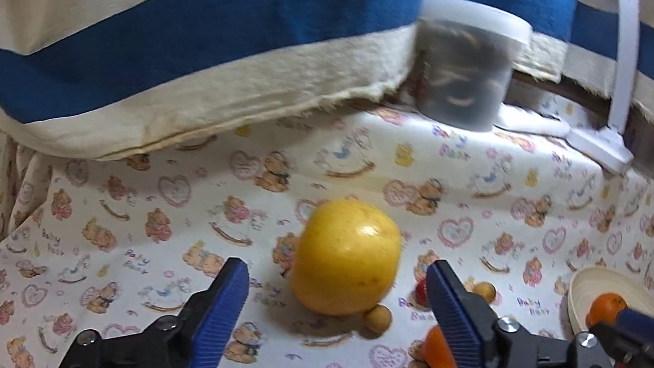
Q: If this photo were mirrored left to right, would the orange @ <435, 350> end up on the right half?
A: no
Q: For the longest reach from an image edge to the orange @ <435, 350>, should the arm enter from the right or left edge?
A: left
